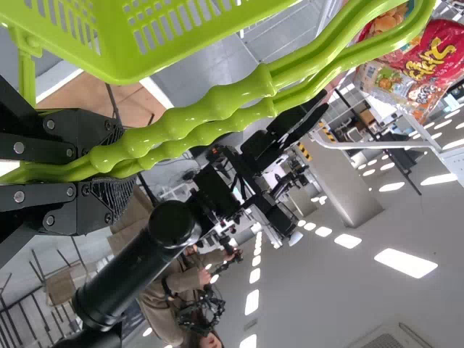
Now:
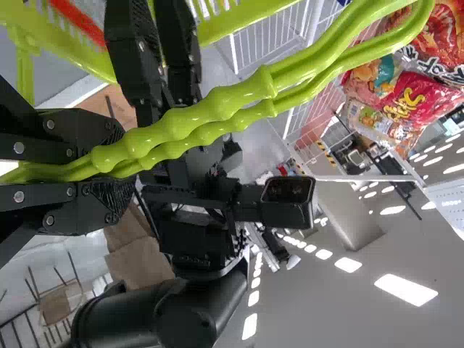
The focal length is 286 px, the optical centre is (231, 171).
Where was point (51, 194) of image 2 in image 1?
on the gripper
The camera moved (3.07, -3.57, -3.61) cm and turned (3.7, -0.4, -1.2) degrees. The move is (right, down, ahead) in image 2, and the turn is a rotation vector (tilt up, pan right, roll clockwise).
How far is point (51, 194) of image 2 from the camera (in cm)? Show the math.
Same point in image 1: it moves with the camera, so can't triangulate
Depth by eye ≈ 12.5 cm
